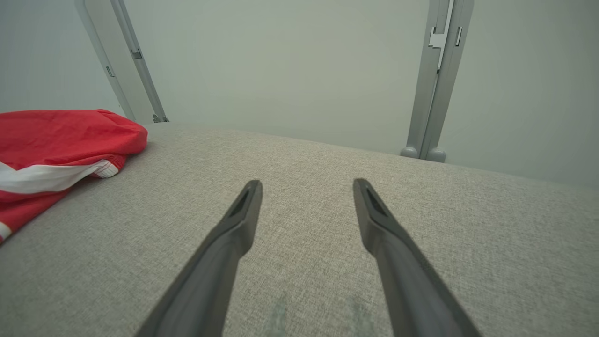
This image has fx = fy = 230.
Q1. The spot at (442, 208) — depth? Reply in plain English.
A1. 19.4cm from the camera.

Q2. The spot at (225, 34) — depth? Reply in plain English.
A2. 56.8cm from the camera.

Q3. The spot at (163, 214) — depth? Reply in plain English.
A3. 21.5cm from the camera.

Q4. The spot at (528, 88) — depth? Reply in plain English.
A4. 38.5cm from the camera.

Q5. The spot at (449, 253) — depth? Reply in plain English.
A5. 15.7cm from the camera.

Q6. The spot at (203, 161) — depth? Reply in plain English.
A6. 29.7cm from the camera.

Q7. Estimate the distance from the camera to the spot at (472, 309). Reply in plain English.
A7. The camera is 12.6cm from the spot at (472, 309).

